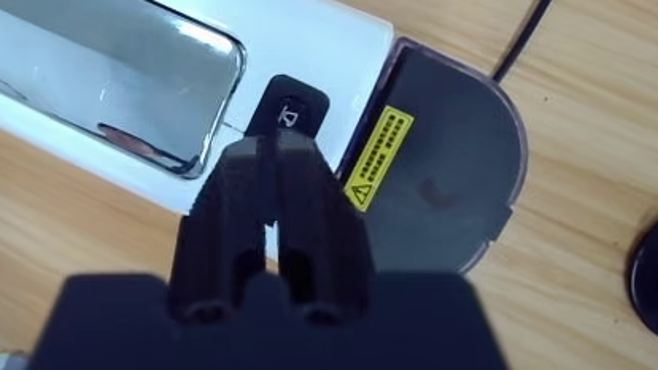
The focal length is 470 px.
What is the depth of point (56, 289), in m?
0.432
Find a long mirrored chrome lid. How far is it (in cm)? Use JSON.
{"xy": [88, 53], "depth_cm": 15.6}
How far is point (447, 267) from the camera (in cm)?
19.9
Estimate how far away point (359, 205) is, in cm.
20.1
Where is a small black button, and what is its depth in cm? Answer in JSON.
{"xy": [293, 105], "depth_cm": 14.5}
